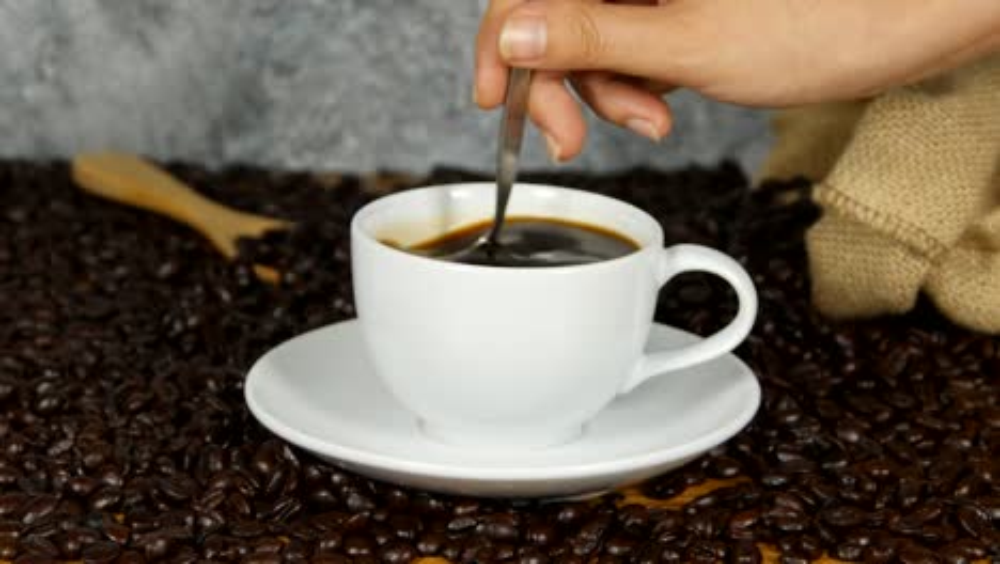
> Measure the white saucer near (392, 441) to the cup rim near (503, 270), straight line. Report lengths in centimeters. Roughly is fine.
7 centimeters
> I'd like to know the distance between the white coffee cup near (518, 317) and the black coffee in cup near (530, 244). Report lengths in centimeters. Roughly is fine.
5 centimeters
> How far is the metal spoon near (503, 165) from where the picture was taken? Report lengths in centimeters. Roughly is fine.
73 centimeters
